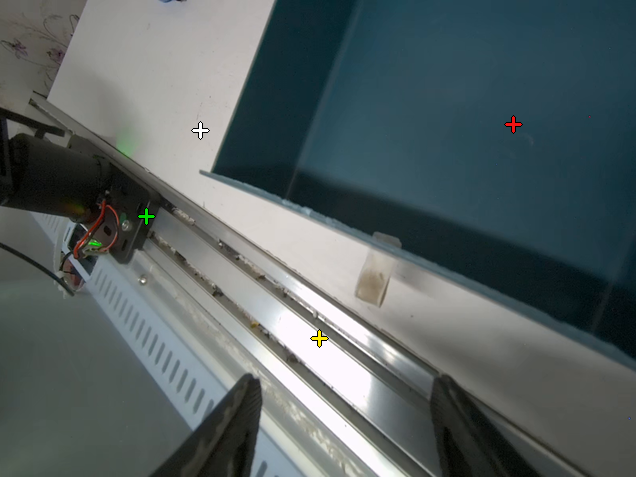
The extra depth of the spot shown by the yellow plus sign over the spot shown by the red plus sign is 3.8 centimeters.
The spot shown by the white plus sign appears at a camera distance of 24.9 centimeters.
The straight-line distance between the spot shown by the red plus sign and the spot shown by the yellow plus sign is 15.2 centimeters.
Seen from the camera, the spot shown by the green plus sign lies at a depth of 25.5 centimeters.
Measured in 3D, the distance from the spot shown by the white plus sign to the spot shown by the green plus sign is 8.8 centimeters.
